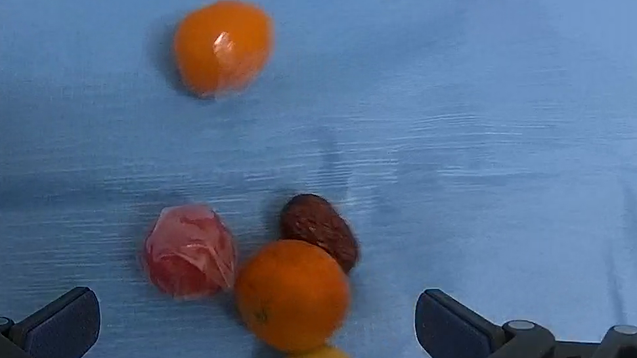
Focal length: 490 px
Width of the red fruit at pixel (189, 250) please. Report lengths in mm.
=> 30 mm
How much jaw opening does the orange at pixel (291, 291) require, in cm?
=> 4 cm
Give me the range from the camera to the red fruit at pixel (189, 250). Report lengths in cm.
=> 15 cm
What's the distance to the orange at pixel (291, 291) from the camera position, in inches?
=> 6 in
